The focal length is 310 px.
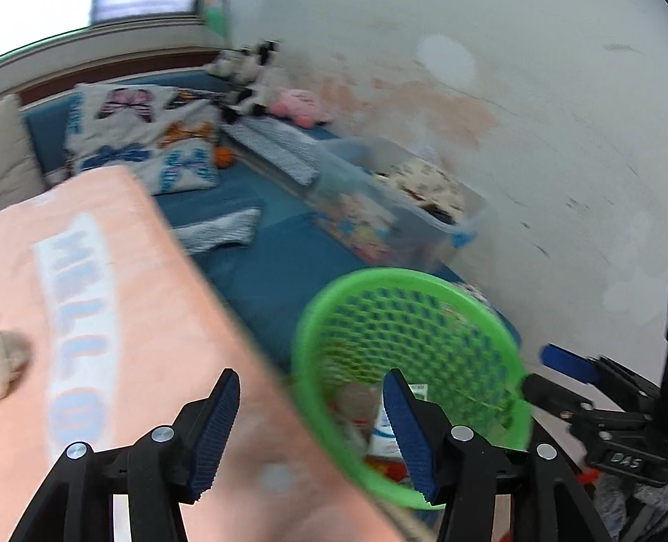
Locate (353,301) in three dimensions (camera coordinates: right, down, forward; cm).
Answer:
(2.2, 3.5, 35.5)

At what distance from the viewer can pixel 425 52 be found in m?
0.730

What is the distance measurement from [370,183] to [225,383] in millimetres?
642

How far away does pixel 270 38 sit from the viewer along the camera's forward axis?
1.080m

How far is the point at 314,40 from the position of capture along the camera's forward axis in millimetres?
957

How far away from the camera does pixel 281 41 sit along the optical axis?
1046mm

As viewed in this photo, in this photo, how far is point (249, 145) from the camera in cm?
106.2

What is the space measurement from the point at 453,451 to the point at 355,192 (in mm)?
739

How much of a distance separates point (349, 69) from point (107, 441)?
1.170m

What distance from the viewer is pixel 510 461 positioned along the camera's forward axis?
0.062 metres

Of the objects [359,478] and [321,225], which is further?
[321,225]

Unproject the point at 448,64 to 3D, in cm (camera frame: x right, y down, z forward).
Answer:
(34.2, -60.5, 70.6)

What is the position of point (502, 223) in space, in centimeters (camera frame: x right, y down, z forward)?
(48.9, -14.6, 79.5)

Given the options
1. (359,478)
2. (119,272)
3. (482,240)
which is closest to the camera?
(359,478)

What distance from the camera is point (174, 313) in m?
0.249

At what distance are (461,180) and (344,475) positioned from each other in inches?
33.83

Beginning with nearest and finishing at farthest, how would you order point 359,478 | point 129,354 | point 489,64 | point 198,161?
1. point 359,478
2. point 129,354
3. point 489,64
4. point 198,161

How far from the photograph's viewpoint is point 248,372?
22.9 centimetres

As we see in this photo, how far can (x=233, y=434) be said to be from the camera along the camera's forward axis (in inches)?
7.48

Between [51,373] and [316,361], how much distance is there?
24.3 cm

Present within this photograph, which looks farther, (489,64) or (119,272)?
(489,64)

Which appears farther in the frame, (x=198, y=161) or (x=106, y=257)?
(x=198, y=161)

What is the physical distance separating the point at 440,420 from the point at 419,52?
1.002 m
